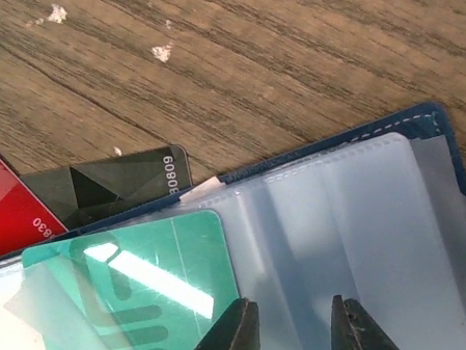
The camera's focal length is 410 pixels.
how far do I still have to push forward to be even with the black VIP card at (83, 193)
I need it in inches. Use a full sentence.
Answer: The axial distance from the jaws to the black VIP card at (83, 193) is 1.2 inches.
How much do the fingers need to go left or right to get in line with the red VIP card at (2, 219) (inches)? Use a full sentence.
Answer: Seen from the wrist camera, the red VIP card at (2, 219) is offset from the fingertips by 3.4 inches to the left.
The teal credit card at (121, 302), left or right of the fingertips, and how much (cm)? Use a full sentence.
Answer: Taken left-right from the claw, the teal credit card at (121, 302) is located 4.4 centimeters to the left.
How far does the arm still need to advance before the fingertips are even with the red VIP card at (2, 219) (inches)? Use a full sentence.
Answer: Only counting the approach direction, the red VIP card at (2, 219) is forward of the fingertip plane by 1.2 inches.
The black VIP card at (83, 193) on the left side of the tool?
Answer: Yes
